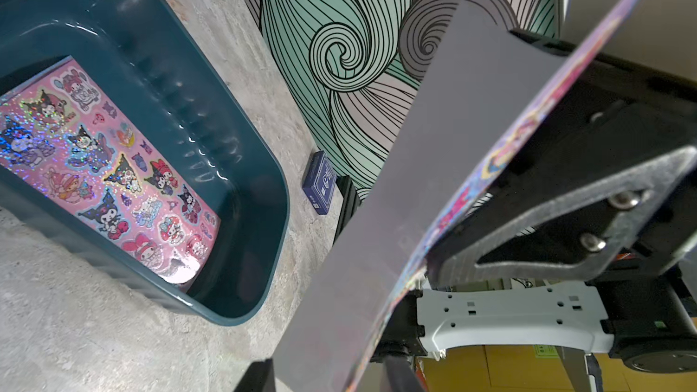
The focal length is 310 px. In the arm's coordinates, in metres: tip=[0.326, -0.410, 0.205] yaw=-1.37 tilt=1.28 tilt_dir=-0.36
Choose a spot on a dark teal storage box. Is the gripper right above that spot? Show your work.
Dark teal storage box: at (61, 2)
Going straight down, the gripper lands at: (34, 370)
Gap right in the picture ≈ -0.070 m (measured parallel to the ground, though from here the point appears right of the landing spot)
Gap up in the picture ≈ 0.199 m
Picture right, in the arm's axes = (cos(yaw), sin(yaw)) = (cos(-1.37), sin(-1.37)) = (0.199, -0.980)
Picture up, in the arm's axes = (-sin(yaw), cos(yaw)) = (0.980, 0.199)
Move = gap right × picture right + gap up × picture up = -0.070 × (0.199, -0.980) + 0.199 × (0.980, 0.199) = (0.181, 0.108) m
Goal = tip + move = (0.326, -0.410) + (0.181, 0.108) = (0.507, -0.302) m
Length of the move = √(0.181² + 0.108²) = 0.211 m
Lined up (within 0.02 m)? 0.211 ≥ 0.02, so no
